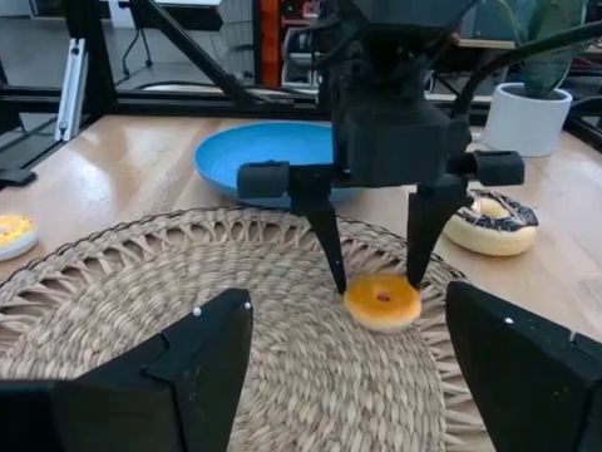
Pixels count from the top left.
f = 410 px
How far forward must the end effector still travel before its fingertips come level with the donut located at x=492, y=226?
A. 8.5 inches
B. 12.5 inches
A
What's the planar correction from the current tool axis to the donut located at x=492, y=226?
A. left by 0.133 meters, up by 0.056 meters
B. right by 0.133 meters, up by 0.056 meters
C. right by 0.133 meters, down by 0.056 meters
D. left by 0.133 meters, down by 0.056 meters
C
